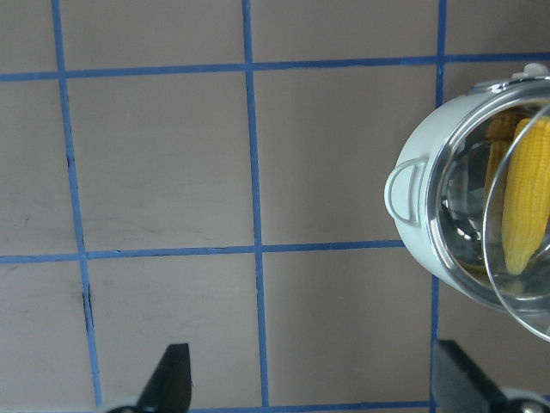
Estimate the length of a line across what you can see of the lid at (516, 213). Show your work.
Real size ~ 21.1 cm
Edge pixels: (516, 127), (516, 318)
Apparent size = 318 - 127 = 191 px
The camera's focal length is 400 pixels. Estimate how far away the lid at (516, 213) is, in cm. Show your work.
Distance from the camera = focal length * real size / apparent size = 400 * 21.1 / 191 = 44.2 cm
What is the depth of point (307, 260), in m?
0.539
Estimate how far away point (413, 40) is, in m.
0.500
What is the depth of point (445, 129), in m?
0.397
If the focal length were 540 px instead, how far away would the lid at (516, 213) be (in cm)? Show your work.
Distance from the camera = focal length * real size / apparent size = 540 * 21.1 / 191 = 59.7 cm
